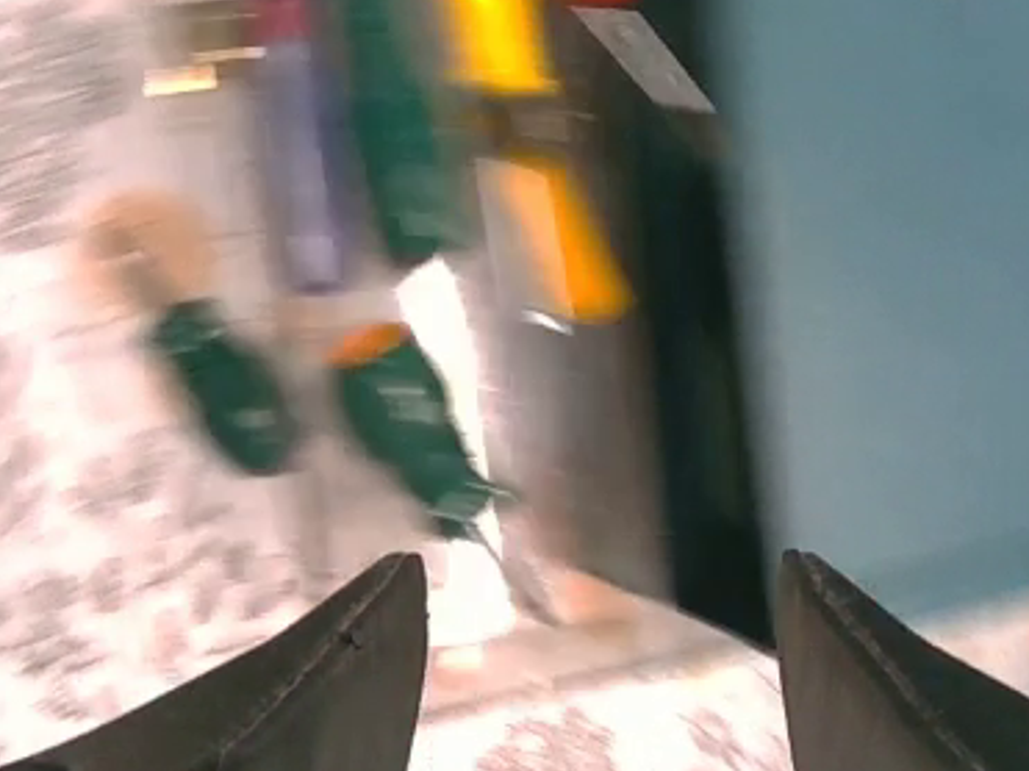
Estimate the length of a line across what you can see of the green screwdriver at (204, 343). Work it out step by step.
Real span ≈ 2.3 cm
Edges: (170, 364), (230, 328)
Span in pixels = √((230 - 170)² + (364 - 328)²) = 70 px
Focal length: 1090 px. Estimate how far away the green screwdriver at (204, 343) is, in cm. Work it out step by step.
Distance from the camera = focal length × real span / span in pixels = 1090 × 2.3 / 70 = 35.8 cm
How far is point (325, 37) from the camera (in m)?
0.280
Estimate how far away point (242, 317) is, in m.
0.372
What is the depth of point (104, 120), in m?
0.354
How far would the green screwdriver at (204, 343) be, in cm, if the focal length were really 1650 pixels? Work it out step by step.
Distance from the camera = focal length × real span / span in pixels = 1650 × 2.3 / 70 = 54.2 cm
